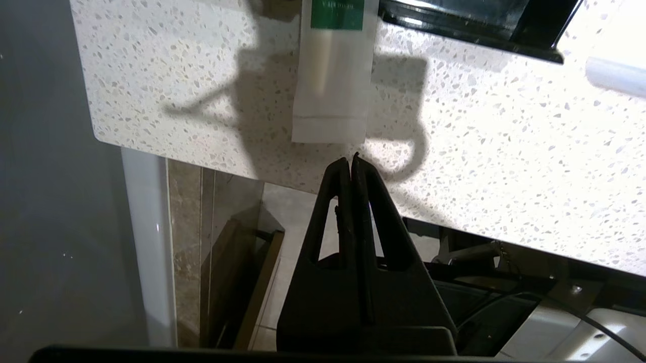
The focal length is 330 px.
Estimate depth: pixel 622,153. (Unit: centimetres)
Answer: roughly 21.7 centimetres
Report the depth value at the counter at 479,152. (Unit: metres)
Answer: roughly 0.229 metres
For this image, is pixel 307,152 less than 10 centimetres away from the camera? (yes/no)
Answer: no
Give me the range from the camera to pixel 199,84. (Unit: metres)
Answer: roughly 0.226 metres
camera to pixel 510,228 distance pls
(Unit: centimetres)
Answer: roughly 26.0 centimetres
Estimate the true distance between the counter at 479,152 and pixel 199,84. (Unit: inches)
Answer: roughly 7.9 inches
